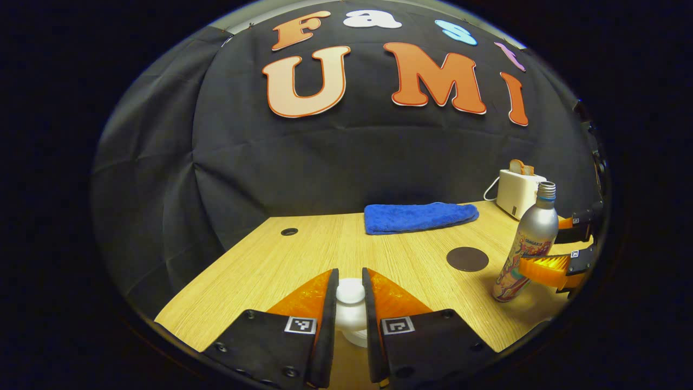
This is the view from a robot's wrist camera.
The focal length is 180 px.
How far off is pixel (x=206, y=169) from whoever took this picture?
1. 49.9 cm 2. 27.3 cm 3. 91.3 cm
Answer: 1. 49.9 cm
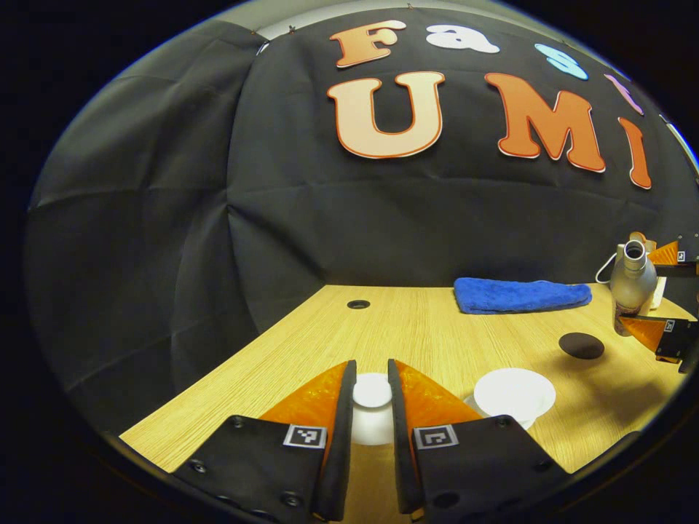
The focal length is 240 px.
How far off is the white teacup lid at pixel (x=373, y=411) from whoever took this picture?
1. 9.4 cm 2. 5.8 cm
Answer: 1. 9.4 cm
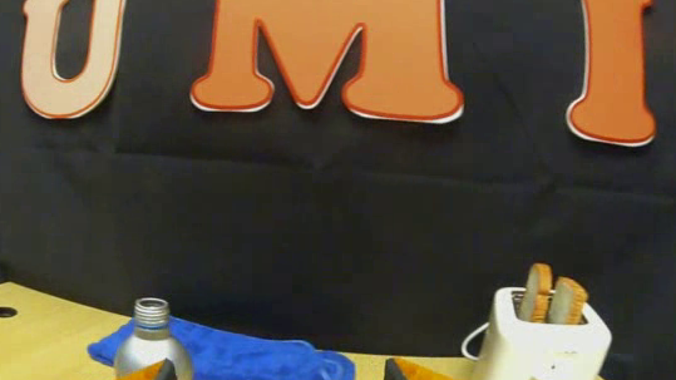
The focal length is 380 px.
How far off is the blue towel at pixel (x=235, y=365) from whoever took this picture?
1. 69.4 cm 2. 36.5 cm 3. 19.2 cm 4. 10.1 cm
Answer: 2. 36.5 cm
